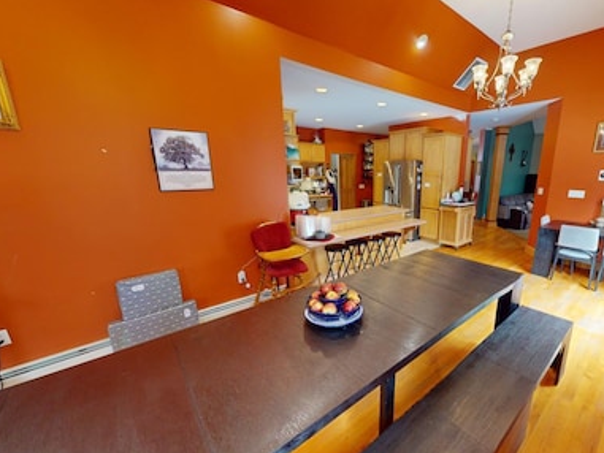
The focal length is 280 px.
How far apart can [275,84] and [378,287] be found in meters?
2.20

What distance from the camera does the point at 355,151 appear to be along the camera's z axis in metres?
7.56

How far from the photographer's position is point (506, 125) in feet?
18.2

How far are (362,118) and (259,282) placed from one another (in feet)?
12.8

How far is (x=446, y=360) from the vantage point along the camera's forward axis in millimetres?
1959

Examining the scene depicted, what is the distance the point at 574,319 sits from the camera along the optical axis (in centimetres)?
222

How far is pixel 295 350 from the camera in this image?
3.81 feet

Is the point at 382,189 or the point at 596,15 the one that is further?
the point at 382,189

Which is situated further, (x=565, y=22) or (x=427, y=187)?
(x=427, y=187)

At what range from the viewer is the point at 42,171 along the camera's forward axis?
2.31 m

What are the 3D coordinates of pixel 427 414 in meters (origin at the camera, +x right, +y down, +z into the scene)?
(0.54, 0.79, 1.06)

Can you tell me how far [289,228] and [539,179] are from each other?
3847 mm

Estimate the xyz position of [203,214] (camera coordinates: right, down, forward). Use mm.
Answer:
(-781, -100, 2803)

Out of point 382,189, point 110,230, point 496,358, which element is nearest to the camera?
point 496,358

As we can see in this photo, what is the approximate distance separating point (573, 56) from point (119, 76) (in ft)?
16.3

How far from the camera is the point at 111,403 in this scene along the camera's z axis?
39.8 inches

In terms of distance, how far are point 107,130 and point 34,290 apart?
121cm

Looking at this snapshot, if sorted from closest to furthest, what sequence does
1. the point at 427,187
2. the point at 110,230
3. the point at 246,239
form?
1. the point at 110,230
2. the point at 246,239
3. the point at 427,187

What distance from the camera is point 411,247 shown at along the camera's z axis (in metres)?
4.71

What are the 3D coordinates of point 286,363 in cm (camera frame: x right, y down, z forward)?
(-3, 52, 109)

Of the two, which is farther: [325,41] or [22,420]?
[325,41]

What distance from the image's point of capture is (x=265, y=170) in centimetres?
298

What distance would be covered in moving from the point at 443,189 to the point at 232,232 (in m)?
3.79
